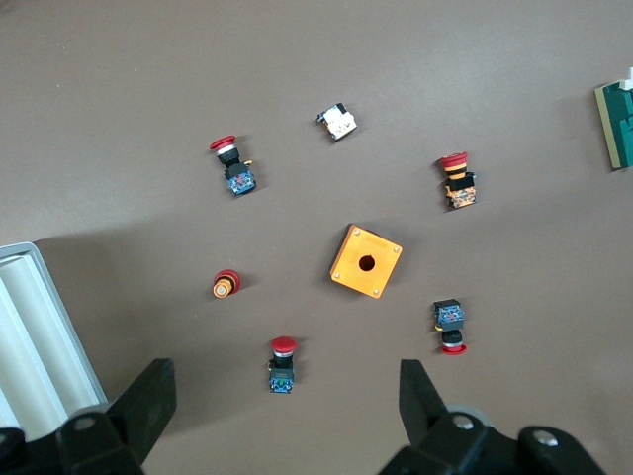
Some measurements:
- From the viewpoint of this shot, is point (x=387, y=210) under 140 cm away?
- yes
- What's the range from the camera to the red push button near (x=282, y=363) (centimetres)?
- 56.9 cm
- How far is point (x=342, y=392) away from the red push button near (x=282, y=363) (centimetres)?
- 11.5 cm
- Along the viewing direction, how far away is point (x=287, y=434) (centimetres)?
- 61.5 cm
- I'd like the distance from the camera to point (x=565, y=400). (Unit: centimetres)
- 62.4 cm
- From this vantage point, how far off is point (x=342, y=392) (centimetres)?
- 60.7 cm
- Is point (x=294, y=212) less than 36 cm from the camera?
- no
- For the log: distance between point (x=404, y=302) and point (x=137, y=366) (centimetres)?
- 42.2 cm
